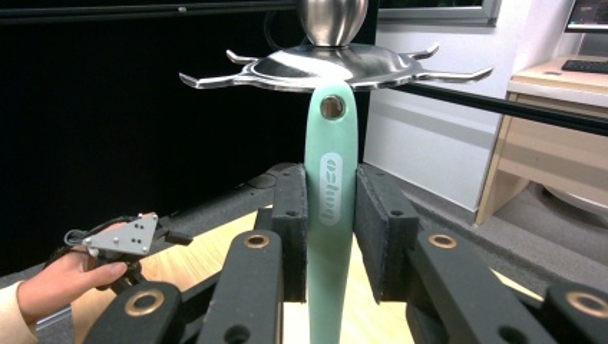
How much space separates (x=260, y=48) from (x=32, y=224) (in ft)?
4.15

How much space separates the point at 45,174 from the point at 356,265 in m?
1.29

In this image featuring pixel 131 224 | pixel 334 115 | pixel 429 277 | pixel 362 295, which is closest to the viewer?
pixel 429 277

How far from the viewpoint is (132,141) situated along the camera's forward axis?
1376 mm

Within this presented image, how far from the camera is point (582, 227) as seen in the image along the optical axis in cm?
149.4

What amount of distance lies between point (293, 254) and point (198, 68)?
5.029ft

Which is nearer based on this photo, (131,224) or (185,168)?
(131,224)

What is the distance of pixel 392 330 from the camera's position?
0.45 meters

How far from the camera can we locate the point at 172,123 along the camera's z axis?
1.47m

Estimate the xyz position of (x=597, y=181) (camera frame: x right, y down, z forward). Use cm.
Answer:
(107.3, 3.5, 113.1)

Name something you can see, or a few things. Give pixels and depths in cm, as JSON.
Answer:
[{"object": "steel utensil stand", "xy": [337, 66], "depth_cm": 13.1}, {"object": "mint-green spatula", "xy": [330, 215], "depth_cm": 10.5}]

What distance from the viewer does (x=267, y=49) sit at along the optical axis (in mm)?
1632

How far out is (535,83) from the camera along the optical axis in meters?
1.16

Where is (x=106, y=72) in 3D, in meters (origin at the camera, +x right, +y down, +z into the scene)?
(-0.768, -0.388, 1.208)

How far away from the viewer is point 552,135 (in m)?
1.19

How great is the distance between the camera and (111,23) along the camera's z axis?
115.7 centimetres

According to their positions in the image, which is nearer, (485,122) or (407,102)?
(485,122)

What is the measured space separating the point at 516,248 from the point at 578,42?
110.1 centimetres
